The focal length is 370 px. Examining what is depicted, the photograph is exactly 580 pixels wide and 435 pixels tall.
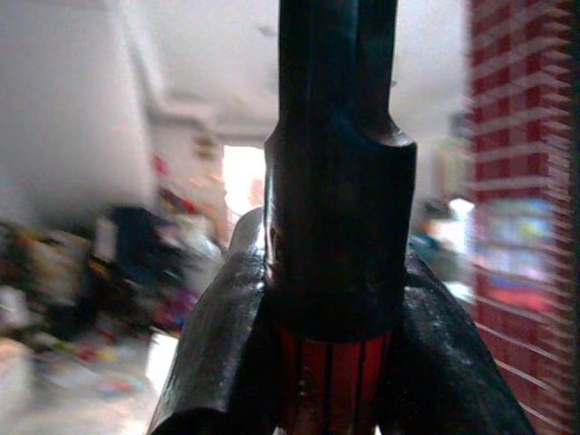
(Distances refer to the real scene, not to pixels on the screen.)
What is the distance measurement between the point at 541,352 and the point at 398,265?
2.134 feet

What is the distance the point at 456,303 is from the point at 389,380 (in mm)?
17

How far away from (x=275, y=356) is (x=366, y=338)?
0.049ft

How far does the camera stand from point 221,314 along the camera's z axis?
5.8cm

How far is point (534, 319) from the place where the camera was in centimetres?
57.3

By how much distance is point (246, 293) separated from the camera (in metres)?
0.060

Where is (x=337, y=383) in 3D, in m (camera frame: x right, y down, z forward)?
(0.007, 0.027, 0.060)

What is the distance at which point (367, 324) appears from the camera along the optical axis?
0.190ft

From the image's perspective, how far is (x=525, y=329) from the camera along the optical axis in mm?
588

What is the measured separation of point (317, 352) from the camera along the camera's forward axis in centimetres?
5.8

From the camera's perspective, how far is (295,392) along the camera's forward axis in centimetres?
6.2

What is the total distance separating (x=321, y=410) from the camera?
2.46 inches

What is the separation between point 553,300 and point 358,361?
621mm

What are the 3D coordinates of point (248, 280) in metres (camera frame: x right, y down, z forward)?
(-0.008, 0.011, 0.062)

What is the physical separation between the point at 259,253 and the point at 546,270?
62.6 cm

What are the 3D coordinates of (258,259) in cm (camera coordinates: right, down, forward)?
(-0.6, 0.8, 6.6)

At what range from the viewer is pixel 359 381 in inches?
2.37

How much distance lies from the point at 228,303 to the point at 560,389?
66.9cm
